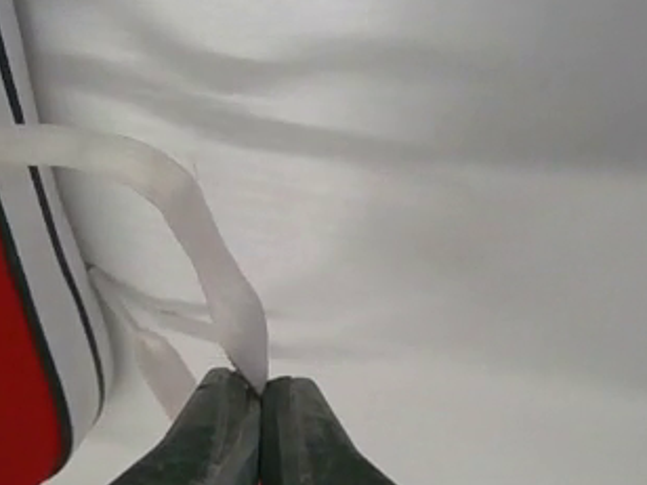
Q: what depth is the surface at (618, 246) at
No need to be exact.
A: 0.18 m
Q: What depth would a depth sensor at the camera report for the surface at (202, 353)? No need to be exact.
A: 0.23 m
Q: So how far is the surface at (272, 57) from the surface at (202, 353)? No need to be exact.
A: 0.09 m
